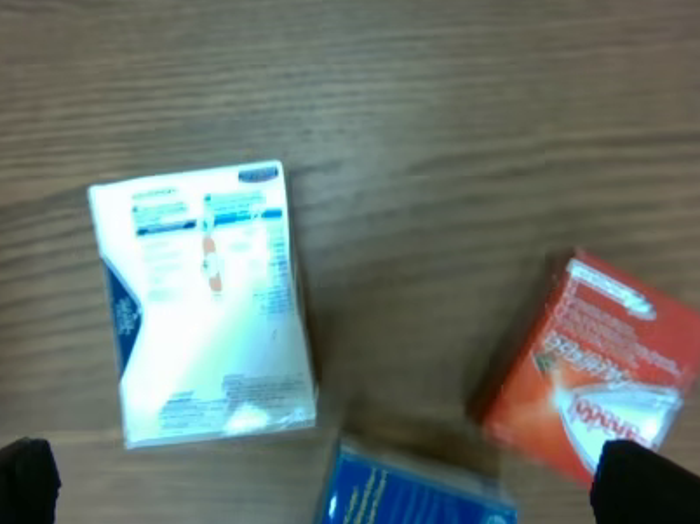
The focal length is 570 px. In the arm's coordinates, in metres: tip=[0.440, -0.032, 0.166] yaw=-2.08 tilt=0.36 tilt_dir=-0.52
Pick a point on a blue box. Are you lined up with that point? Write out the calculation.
Blue box: at (417, 519)
Where the gripper would land: (317, 315)
Error right in the picture ~ 0.042 m
Error up in the picture ~ -0.082 m
Picture right, in the arm's axes = (cos(yaw), sin(yaw)) = (cos(-2.08), sin(-2.08)) = (-0.487, -0.873)
Picture up, in the arm's axes = (-sin(yaw), cos(yaw)) = (0.873, -0.487)
Move = error right * picture right + error up * picture up = 0.042 * (-0.487, -0.873) + (-0.082) * (0.873, -0.487) = (-0.092, 0.003) m
Target = tip + move = (0.440, -0.032) + (-0.092, 0.003) = (0.348, -0.029) m
Length of the move = sqrt((-0.092)**2 + 0.003**2) = 0.092 m
Lined up (within 0.02 m)? 0.092 >= 0.02, so no
